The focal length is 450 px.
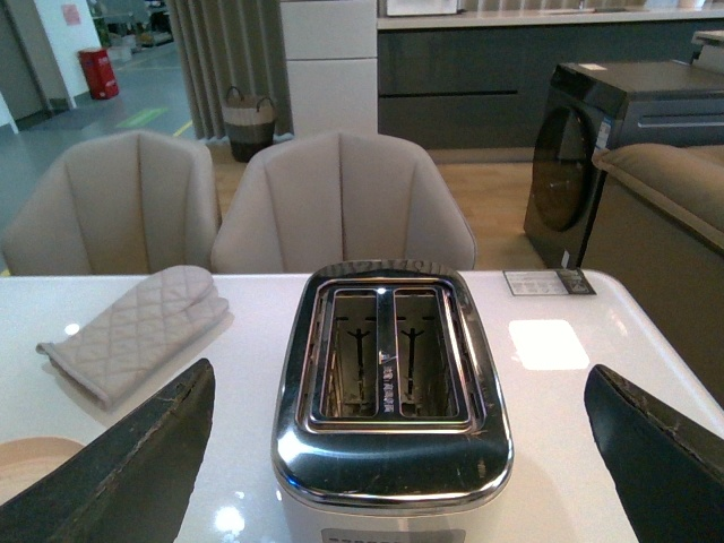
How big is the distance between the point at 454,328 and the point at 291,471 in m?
0.17

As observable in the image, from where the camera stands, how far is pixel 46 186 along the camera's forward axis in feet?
3.05

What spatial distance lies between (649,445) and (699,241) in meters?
1.39

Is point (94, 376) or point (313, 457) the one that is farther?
point (94, 376)

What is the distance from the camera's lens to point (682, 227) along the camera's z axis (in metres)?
1.25

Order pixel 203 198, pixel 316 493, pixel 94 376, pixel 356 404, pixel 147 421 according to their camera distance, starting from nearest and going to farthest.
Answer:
1. pixel 147 421
2. pixel 316 493
3. pixel 356 404
4. pixel 94 376
5. pixel 203 198

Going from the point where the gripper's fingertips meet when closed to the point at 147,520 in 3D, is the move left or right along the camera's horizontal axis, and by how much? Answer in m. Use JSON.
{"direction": "left", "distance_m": 0.044}

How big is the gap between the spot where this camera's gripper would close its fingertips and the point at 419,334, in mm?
338

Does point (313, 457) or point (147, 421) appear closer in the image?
point (147, 421)

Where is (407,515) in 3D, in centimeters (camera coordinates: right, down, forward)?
(2.6, 13.4, 25.1)

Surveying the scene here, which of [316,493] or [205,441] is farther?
[316,493]

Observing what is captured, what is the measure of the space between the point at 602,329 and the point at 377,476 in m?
0.52

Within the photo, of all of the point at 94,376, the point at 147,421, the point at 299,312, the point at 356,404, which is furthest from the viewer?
the point at 94,376

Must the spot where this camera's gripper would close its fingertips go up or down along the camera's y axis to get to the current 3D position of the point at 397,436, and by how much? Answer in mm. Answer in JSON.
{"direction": "down", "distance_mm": 75}

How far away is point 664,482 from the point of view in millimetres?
78

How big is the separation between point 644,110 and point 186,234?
59.91 inches

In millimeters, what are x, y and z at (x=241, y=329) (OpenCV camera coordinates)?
(-177, 78, 659)

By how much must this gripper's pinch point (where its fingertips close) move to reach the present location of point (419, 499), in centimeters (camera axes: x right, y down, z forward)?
(2.4, 10.1, 14.7)

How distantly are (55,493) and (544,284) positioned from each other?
0.76 metres

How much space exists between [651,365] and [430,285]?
15.01 inches

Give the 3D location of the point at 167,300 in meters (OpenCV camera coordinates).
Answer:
(-0.290, 0.035, 0.671)

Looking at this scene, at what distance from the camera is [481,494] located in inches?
9.85

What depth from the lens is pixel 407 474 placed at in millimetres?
256

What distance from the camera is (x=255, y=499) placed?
1.452 ft

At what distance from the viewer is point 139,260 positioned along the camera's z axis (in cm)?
101.2

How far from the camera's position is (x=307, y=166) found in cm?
89.0

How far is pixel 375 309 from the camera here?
1.354 feet
